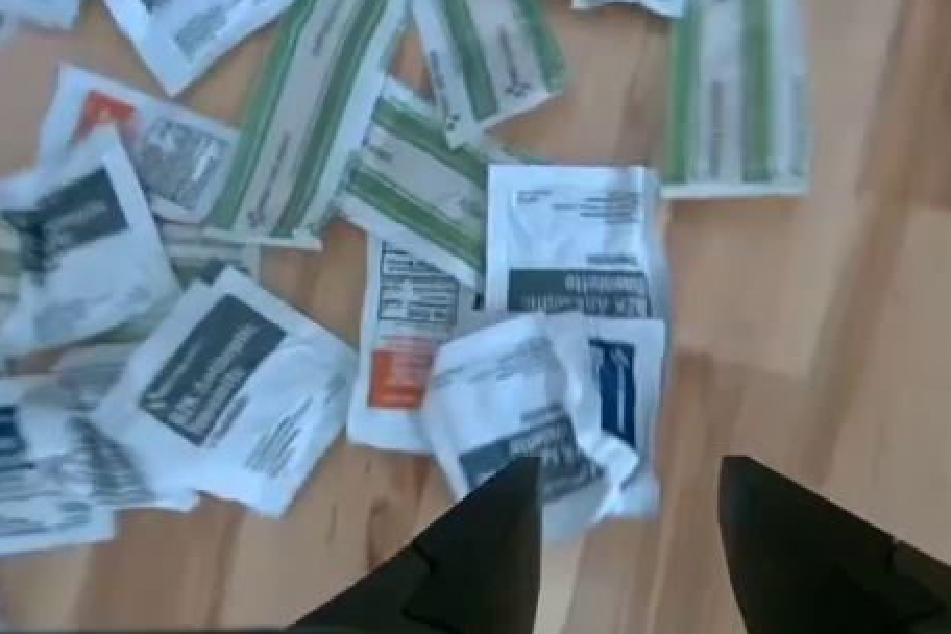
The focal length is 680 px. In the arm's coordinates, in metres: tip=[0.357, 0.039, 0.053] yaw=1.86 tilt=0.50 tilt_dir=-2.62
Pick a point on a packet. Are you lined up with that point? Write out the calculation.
Packet: at (486, 34)
Spot straight below the gripper: (648, 469)
Gap right in the image ≈ -0.043 m
Gap up in the image ≈ 0.116 m
Image right, in the arm's axes = (cos(yaw), sin(yaw)) = (cos(1.86), sin(1.86)) = (-0.285, 0.958)
Image up, in the arm's axes = (-sin(yaw), cos(yaw)) = (-0.958, -0.285)
Move = gap right × image right + gap up × image up = -0.043 × (-0.285, 0.958) + 0.116 × (-0.958, -0.285) = (-0.099, -0.074) m
New position = tip + move = (0.357, 0.039) + (-0.099, -0.074) = (0.258, -0.035) m
Length of the move = √((-0.099)² + (-0.074)²) = 0.124 m
Lined up (within 0.02 m)? 0.124 ≥ 0.02, so no
